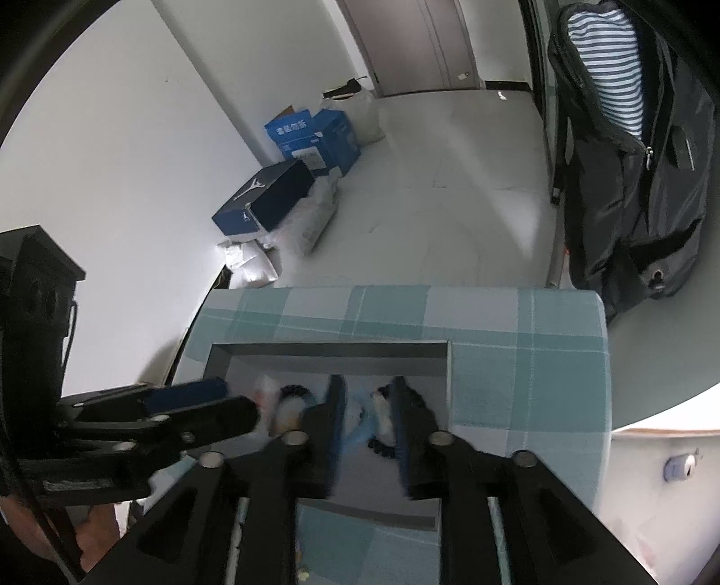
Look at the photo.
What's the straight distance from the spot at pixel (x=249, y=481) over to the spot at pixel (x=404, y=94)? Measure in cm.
246.2 cm.
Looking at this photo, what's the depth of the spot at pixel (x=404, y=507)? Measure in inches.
5.8 in.
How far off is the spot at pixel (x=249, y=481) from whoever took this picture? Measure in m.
0.062 m.
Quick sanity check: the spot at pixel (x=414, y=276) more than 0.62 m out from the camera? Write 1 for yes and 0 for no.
1
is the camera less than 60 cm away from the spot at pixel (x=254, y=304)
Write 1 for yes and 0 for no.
1
